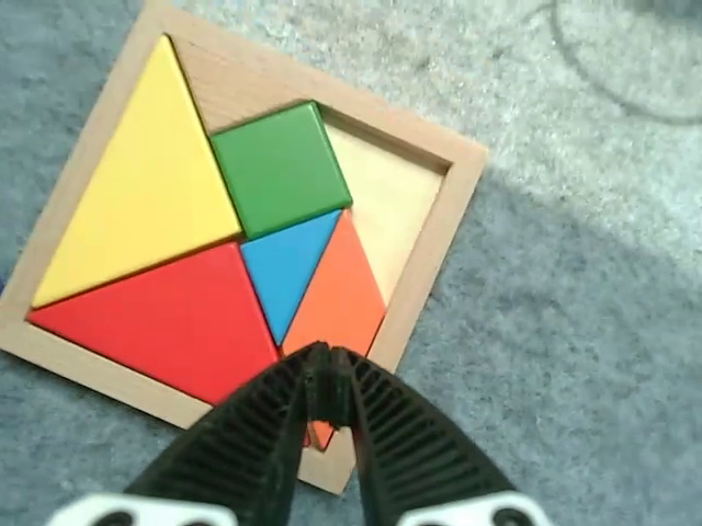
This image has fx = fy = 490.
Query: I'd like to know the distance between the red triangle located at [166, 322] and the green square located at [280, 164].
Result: ~6.0 cm
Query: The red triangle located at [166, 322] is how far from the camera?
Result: Around 15.3 cm.
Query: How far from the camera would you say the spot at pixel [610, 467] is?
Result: I'd estimate 16.4 cm.
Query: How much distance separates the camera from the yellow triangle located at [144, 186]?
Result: 15.5 cm.
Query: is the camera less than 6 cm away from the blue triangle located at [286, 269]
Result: Nope
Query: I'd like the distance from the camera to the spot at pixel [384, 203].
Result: Roughly 16.5 cm.
